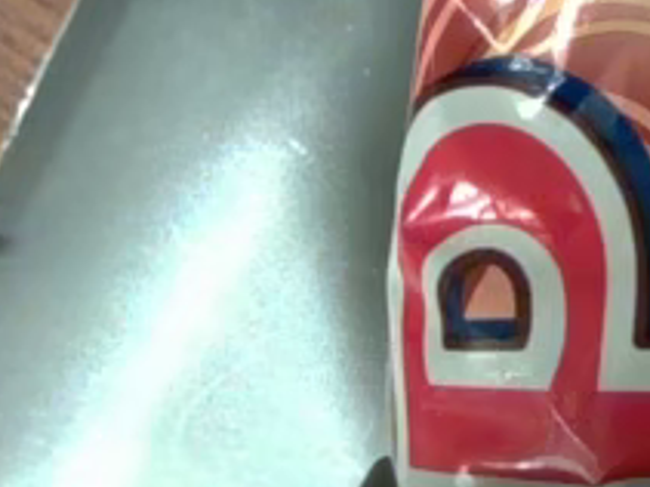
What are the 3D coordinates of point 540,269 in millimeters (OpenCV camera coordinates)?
(14, 2, 65)

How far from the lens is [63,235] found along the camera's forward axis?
0.11 metres

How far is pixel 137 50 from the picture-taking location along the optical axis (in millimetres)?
105

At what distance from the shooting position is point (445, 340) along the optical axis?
0.07 meters

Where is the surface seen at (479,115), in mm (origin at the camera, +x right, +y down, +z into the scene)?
(10, -8, 65)

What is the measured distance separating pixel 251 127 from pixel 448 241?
40 mm

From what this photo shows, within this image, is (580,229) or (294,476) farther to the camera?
(294,476)

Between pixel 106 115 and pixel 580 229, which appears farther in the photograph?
pixel 106 115

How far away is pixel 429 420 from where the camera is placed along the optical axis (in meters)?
0.07

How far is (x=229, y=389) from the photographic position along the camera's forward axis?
0.364 feet

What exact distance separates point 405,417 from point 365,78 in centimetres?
3.8

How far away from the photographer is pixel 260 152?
0.338 ft

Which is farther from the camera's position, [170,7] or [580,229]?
[170,7]

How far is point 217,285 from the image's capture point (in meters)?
0.11

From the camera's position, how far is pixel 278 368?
4.27 inches

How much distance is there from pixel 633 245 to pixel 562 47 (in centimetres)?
1.4

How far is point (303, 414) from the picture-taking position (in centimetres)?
10.9

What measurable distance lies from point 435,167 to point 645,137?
0.56 inches

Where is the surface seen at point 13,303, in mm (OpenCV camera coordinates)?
(-32, 6, 118)

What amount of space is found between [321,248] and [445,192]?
3.7cm
